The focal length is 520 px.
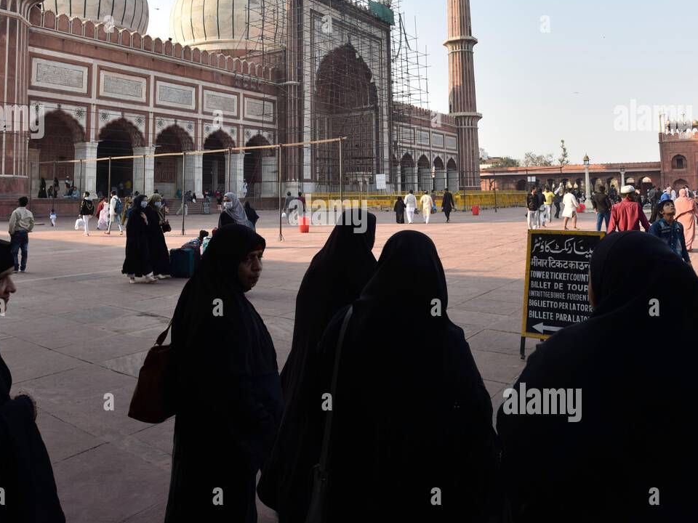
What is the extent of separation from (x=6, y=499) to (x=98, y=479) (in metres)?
1.00

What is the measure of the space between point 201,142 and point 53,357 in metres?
24.7

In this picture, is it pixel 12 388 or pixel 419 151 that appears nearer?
pixel 12 388

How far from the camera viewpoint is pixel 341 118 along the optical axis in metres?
33.6

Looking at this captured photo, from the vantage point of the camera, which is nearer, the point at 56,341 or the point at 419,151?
the point at 56,341

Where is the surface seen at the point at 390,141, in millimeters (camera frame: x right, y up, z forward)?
(2831, 8297, 35773)

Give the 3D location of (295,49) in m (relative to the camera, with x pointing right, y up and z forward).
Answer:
(-3.14, 12.43, 30.01)

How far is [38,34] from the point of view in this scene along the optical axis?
2061cm

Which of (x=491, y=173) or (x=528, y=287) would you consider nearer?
(x=528, y=287)

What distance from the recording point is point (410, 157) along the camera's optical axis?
4208cm

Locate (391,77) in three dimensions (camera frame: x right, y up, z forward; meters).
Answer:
(2.99, 13.14, 36.93)

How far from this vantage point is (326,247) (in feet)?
8.41

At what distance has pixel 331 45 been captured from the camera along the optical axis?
3227 cm

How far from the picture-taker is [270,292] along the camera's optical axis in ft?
22.0

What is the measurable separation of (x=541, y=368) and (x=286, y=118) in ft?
102

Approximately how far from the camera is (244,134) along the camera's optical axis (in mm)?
29535

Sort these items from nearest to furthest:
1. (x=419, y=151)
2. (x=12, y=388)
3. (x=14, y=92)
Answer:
1. (x=12, y=388)
2. (x=14, y=92)
3. (x=419, y=151)

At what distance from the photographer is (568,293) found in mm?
4086

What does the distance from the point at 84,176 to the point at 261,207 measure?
9.56 meters

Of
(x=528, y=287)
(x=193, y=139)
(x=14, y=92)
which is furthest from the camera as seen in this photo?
(x=193, y=139)

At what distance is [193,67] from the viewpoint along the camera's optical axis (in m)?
26.7

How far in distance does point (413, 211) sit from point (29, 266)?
1528 cm

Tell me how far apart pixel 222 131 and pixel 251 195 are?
4.27 metres
